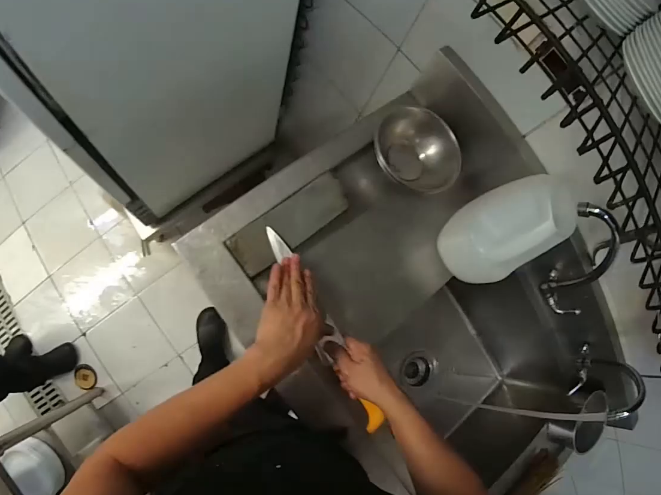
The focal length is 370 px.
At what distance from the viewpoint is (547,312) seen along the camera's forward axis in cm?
71.3

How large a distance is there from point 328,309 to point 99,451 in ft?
1.42

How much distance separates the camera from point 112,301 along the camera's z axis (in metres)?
1.22

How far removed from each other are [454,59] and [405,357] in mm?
733

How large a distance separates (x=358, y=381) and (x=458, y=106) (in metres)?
0.52

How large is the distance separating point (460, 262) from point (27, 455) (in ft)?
3.39

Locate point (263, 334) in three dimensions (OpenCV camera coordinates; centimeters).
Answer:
(-8.5, 11.3, 46.1)

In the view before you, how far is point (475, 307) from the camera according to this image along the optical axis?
38.67 inches

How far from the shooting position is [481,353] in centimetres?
94.8

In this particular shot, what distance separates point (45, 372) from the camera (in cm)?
105.9

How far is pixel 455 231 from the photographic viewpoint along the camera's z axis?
624 mm

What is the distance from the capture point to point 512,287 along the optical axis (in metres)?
0.78

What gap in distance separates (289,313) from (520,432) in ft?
3.13

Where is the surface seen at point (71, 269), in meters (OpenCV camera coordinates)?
(-1.045, 0.092, 1.224)

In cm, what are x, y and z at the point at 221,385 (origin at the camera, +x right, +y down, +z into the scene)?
(-12.3, 16.4, 39.7)

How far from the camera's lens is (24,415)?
995 millimetres

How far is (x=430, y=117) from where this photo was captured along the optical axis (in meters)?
0.64
